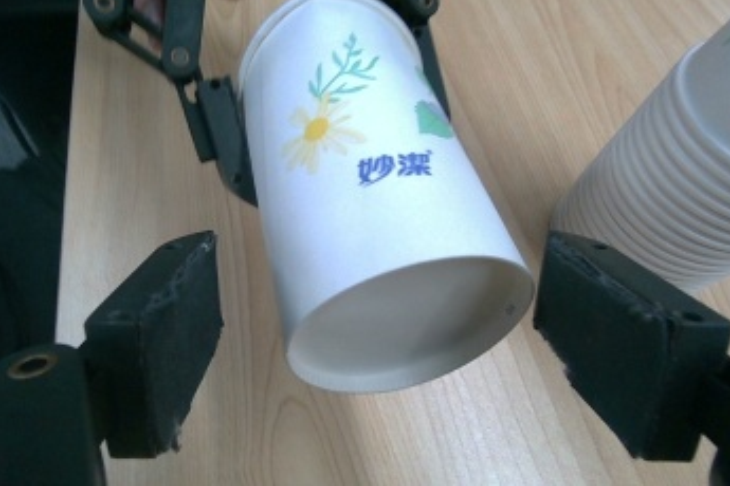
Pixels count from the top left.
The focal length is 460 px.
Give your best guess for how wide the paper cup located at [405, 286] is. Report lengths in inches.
1.9 in
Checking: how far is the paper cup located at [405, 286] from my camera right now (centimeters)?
8.7 cm
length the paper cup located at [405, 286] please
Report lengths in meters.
0.101 m
